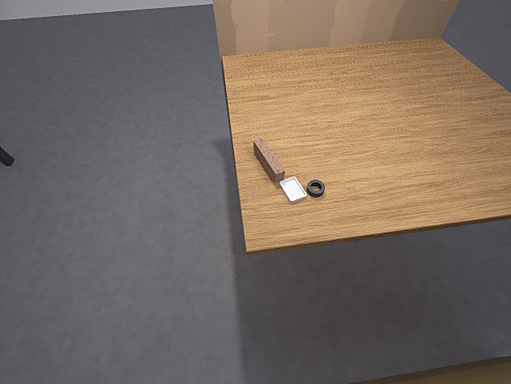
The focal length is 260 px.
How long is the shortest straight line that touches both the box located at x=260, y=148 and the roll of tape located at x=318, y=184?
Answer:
About 7 cm
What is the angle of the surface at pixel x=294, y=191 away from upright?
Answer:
About 90°
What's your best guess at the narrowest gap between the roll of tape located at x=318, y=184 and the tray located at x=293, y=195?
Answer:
About 1 cm
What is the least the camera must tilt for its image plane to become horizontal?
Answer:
About 36°
